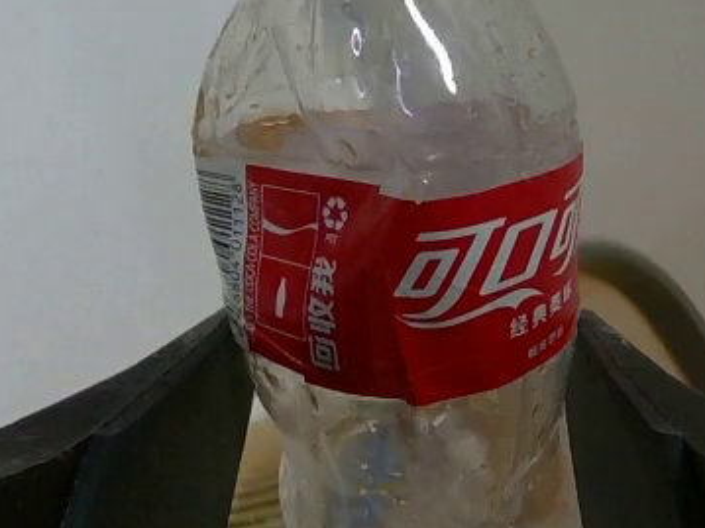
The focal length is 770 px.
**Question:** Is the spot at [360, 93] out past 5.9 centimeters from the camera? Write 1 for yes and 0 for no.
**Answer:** 1

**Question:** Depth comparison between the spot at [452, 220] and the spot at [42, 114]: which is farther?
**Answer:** I think the spot at [42, 114].

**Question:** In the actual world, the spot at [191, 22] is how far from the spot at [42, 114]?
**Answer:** Just about 15.3 centimeters.

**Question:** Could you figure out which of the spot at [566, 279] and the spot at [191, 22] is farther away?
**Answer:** The spot at [191, 22] is deeper.

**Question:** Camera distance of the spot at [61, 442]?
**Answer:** Looks like 8.7 centimeters.

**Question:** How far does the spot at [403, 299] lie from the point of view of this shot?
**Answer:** About 10.2 centimeters.

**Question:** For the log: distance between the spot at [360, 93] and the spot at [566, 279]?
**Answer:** Close to 4.2 centimeters.

